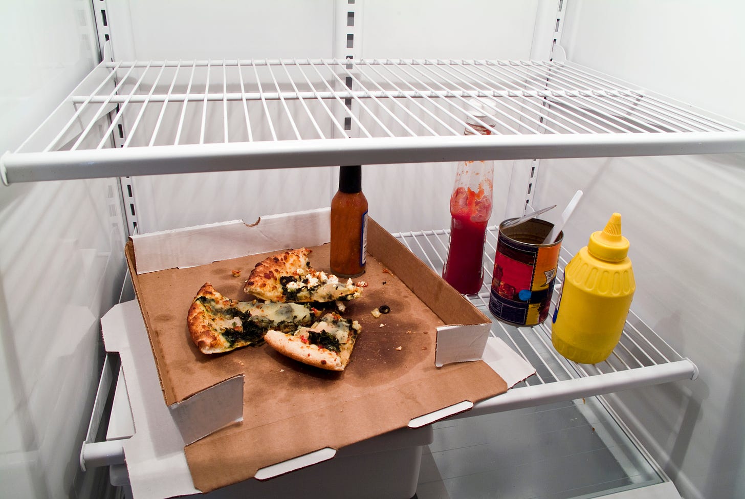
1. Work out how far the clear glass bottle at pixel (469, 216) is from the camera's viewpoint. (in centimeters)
~81.5 centimeters
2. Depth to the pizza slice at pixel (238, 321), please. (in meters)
~0.737 meters
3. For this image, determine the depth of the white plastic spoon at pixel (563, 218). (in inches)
~29.2 inches
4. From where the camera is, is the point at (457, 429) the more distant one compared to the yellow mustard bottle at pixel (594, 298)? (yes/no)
Yes
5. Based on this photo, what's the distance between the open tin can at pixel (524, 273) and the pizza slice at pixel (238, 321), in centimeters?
~30.9 centimeters
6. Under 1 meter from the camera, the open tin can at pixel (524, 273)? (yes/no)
Yes
